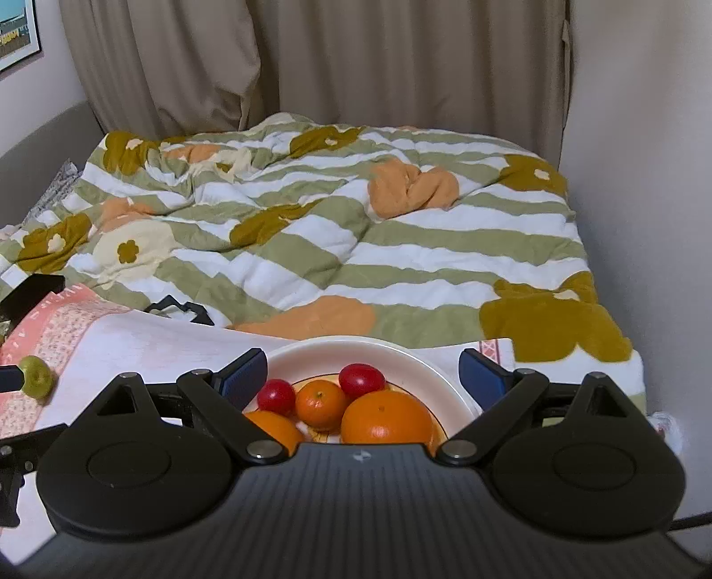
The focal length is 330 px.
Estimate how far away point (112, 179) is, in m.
0.89
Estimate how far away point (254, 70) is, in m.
0.97
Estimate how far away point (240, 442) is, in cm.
6.0
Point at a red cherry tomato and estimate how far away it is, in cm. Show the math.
Position in the image: (357, 378)
Endpoints: (340, 385), (380, 371)
Span in pixels = √((380 - 340)² + (385 - 371)²) = 42 px
True span ≈ 3.1 cm
Depth = focal length × true span / span in pixels = 330 × 3.1 / 42 = 24.4 cm
